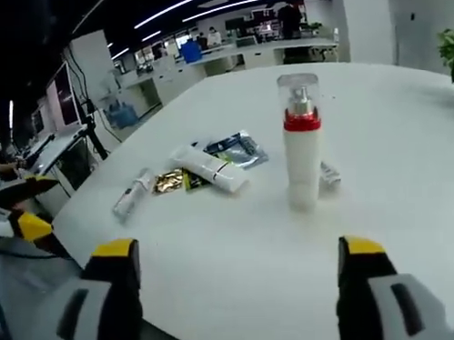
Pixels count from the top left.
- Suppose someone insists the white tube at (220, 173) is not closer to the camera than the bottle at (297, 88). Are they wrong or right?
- right
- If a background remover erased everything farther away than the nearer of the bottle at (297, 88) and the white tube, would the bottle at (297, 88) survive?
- yes
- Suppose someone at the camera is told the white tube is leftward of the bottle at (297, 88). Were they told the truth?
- yes
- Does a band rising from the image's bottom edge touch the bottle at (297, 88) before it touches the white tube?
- no
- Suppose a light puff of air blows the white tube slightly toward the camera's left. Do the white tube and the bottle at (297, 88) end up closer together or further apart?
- further apart
